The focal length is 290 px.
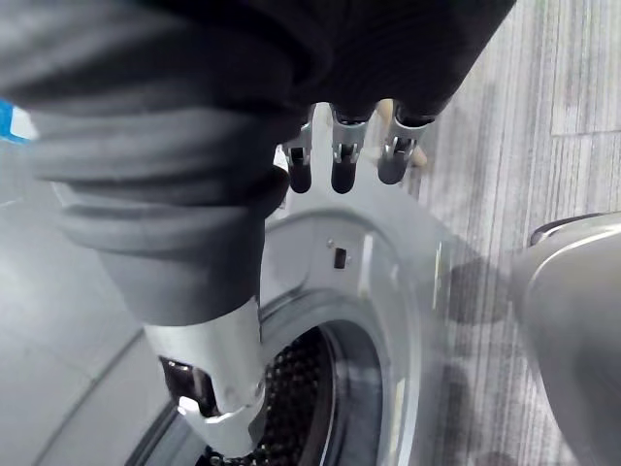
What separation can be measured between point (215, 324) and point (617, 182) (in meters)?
0.682

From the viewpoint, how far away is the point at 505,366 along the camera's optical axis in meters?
0.542

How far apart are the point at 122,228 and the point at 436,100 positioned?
0.317 ft

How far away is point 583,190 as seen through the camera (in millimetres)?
495

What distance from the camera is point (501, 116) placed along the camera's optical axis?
57.5 cm

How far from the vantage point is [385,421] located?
367mm

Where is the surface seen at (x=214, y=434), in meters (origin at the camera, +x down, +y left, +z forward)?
(0.050, 0.023, 0.076)

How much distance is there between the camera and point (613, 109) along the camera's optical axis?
478 millimetres

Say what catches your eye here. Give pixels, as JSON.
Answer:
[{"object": "drum", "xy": [300, 389]}]

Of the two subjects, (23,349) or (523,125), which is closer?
(23,349)

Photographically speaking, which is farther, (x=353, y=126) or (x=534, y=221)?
(x=534, y=221)

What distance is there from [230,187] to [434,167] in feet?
2.226

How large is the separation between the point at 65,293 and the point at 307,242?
15.1cm

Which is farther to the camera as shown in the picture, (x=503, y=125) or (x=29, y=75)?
(x=503, y=125)

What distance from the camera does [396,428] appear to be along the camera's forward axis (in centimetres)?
38.5

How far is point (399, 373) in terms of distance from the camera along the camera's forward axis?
373 millimetres

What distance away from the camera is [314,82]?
62mm

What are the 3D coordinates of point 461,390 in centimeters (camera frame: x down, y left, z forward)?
(29.2, -31.3, 57.9)
